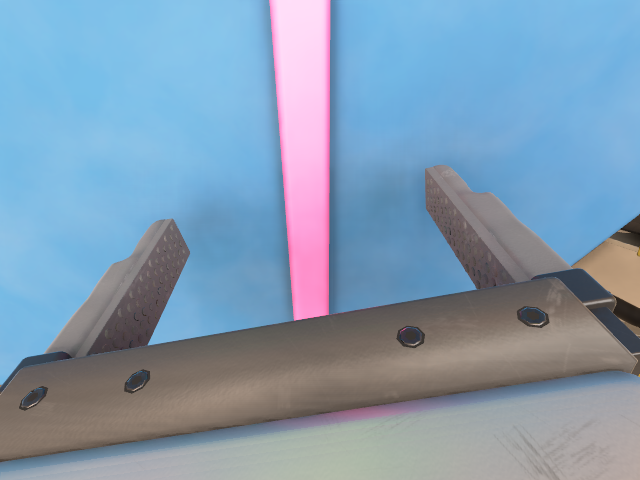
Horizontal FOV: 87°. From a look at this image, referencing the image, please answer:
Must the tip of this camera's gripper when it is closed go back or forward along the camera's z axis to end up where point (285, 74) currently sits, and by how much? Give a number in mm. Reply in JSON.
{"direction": "back", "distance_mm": 20}

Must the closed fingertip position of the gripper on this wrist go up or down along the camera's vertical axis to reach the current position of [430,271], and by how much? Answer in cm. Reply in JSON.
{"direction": "down", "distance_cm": 3.1}

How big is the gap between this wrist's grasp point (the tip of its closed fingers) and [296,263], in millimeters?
41

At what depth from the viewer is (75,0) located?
0.404 ft

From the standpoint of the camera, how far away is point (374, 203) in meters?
0.175

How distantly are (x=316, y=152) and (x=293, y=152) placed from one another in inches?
0.40

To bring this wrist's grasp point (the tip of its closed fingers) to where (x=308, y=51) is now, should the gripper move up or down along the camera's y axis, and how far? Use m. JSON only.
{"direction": "up", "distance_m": 0.059}

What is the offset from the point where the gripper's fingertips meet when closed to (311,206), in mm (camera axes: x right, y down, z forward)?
(5, -4, 13)

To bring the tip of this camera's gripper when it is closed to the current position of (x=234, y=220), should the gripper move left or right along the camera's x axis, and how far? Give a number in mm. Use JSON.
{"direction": "left", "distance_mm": 36}

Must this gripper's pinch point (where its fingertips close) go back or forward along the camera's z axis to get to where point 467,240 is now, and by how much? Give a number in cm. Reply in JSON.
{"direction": "back", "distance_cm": 4.5}

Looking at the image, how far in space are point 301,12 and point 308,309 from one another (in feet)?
0.487

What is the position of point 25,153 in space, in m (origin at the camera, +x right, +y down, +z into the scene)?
(-0.133, -0.039, 0.153)

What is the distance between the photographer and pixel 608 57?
14.2cm

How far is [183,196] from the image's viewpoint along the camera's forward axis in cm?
16.8

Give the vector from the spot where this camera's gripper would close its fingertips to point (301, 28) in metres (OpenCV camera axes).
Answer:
(0.002, -0.065, -0.028)

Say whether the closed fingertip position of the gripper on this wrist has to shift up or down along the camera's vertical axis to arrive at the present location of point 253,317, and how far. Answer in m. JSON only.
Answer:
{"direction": "down", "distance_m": 0.062}

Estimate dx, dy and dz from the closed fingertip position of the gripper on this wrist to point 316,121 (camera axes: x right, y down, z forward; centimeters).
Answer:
(0.7, -3.8, -0.9)

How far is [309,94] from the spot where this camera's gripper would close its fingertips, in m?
0.049

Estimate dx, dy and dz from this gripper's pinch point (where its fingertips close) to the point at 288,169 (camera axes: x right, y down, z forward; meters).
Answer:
(-0.006, -0.020, 0.002)

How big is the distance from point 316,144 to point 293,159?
0.48 inches
